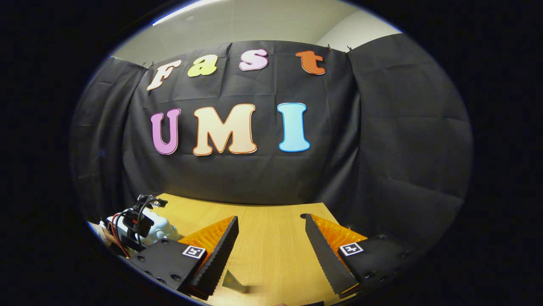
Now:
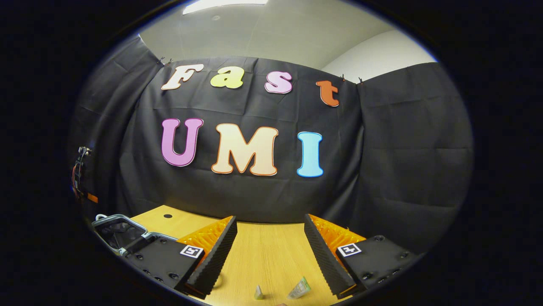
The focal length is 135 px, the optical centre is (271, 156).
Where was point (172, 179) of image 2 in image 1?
[165, 168]
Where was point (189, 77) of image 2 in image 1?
[169, 74]
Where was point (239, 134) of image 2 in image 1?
[215, 115]
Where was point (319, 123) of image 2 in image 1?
[302, 92]
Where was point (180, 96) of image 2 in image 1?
[162, 92]
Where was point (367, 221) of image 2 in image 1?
[370, 202]
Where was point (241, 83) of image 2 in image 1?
[215, 68]
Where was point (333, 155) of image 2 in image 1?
[321, 126]
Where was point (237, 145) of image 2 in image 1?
[214, 126]
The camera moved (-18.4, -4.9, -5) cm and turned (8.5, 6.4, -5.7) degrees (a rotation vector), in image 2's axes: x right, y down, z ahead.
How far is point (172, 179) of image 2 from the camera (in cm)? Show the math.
In image 1: (165, 168)
Lens distortion: too large to triangulate
Depth ~ 61.3 cm
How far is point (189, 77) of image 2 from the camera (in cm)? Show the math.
In image 1: (169, 74)
Lens distortion: too large to triangulate
Depth ~ 68.9 cm
